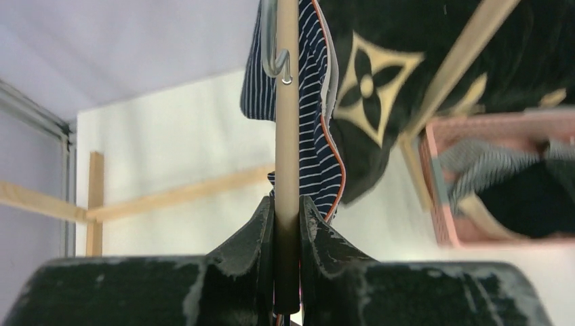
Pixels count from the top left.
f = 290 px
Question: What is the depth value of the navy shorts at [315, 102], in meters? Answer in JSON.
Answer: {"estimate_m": 0.168}

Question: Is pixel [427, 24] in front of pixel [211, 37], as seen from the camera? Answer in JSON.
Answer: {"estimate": true}

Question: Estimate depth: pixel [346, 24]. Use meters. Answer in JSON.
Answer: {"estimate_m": 0.444}

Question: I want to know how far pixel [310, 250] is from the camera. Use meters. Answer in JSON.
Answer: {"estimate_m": 0.080}

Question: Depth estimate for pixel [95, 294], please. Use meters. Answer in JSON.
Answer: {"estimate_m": 0.031}

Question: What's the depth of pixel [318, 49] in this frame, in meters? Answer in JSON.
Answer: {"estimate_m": 0.160}

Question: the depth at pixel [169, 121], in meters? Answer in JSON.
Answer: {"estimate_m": 0.614}

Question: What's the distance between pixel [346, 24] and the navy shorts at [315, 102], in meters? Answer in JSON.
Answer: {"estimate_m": 0.336}

